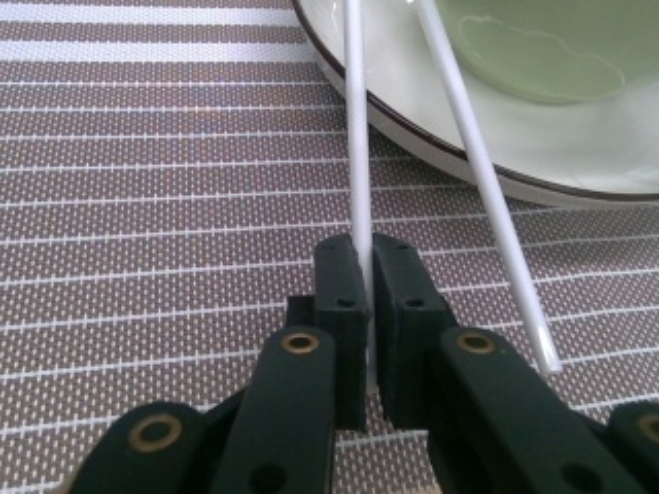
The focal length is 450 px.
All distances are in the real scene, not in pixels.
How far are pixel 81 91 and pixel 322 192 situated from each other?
0.302 ft

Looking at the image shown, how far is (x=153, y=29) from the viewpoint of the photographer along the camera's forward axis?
173 millimetres

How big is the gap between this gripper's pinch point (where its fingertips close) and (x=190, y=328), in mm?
46

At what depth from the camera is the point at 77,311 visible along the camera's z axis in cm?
11.7

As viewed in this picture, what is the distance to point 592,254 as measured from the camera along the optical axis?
151mm

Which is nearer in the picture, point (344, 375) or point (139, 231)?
point (344, 375)

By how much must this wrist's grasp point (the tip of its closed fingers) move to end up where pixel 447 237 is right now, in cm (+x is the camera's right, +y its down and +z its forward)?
(3.2, -1.0, 3.2)

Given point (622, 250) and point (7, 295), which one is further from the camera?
point (622, 250)

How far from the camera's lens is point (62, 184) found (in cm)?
13.4

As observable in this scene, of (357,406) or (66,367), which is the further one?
(66,367)

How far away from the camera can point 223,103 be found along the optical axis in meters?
0.16

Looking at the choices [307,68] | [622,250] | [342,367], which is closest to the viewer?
[342,367]

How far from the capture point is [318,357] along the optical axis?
0.07 metres

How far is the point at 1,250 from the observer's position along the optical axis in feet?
0.40

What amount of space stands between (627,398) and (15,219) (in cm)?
18.3

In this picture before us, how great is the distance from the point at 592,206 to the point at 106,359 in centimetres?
13.9

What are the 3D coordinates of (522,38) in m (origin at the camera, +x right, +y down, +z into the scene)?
(0.059, -0.064, 0.139)

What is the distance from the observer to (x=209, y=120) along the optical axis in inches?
6.11

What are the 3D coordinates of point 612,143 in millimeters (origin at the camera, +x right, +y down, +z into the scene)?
(105, -38, 168)

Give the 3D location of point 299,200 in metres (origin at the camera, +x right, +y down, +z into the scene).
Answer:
(-0.010, -0.015, 0.144)

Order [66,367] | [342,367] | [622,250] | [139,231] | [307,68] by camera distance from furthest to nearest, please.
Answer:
[307,68] → [622,250] → [139,231] → [66,367] → [342,367]

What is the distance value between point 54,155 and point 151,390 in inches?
3.26

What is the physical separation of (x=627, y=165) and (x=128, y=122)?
174mm

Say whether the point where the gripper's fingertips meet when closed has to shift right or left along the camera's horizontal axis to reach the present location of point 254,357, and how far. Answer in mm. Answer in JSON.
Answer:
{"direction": "left", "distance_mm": 26}

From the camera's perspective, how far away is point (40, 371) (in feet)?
0.35

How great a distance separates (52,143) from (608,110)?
202 mm

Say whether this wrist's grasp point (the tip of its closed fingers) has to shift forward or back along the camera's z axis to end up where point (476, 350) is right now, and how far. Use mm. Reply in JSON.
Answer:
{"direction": "back", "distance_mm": 43}
